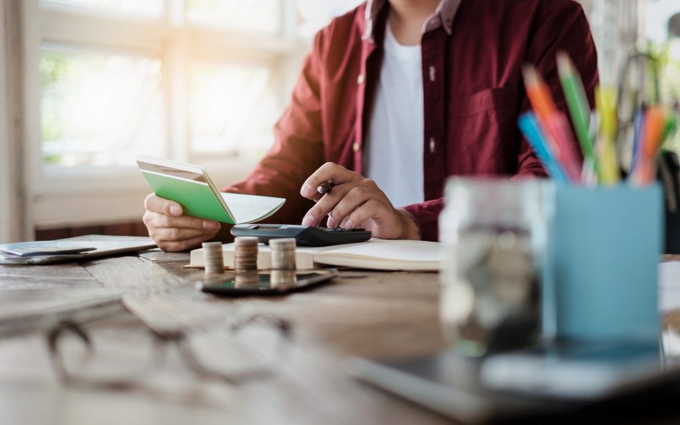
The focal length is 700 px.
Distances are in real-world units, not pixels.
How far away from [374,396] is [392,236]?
89 cm

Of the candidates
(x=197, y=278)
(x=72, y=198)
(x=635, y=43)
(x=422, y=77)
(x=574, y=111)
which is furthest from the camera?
(x=635, y=43)

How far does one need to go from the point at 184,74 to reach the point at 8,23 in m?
0.79

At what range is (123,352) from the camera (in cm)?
58

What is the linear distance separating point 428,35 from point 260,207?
0.79 metres

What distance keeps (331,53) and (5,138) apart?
47.2 inches

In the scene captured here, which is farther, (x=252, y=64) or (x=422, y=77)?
(x=252, y=64)

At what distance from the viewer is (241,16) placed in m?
3.50

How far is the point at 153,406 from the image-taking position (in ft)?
1.46

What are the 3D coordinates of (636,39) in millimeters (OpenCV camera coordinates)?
(1674, -976, 3932)

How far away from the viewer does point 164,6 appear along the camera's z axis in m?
3.00

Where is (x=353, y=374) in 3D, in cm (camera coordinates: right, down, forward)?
(1, 12, 50)

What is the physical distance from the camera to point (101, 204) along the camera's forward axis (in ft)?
9.09

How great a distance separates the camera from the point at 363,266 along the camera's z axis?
104 centimetres

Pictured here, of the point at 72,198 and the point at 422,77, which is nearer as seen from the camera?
the point at 422,77

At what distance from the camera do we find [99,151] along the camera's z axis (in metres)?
3.12

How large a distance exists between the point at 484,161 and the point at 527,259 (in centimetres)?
134

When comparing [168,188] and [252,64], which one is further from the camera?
[252,64]

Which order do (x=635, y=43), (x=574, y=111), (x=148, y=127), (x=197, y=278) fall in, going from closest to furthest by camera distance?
(x=574, y=111)
(x=197, y=278)
(x=148, y=127)
(x=635, y=43)

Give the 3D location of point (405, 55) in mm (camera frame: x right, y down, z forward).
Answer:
(187, -447, 1981)

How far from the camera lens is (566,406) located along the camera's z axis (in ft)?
1.26

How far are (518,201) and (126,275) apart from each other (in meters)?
0.69

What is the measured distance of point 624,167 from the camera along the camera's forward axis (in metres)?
2.06
